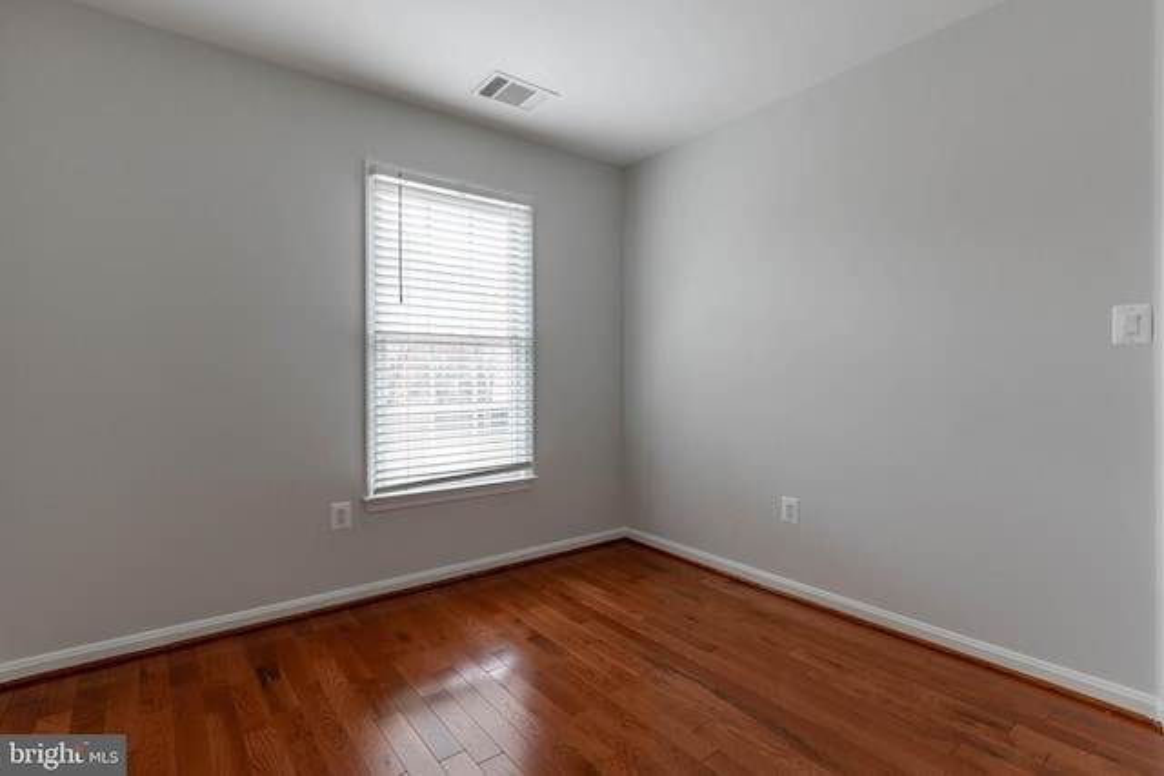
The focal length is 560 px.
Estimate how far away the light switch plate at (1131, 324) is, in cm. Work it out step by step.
Edge pixels: (1131, 304), (1131, 345)
Actual span ≈ 13.5 cm
Span in the image = 345 − 304 = 41 px
Depth = focal length × actual span / span in the image = 560 × 13.5 / 41 = 184.4 cm
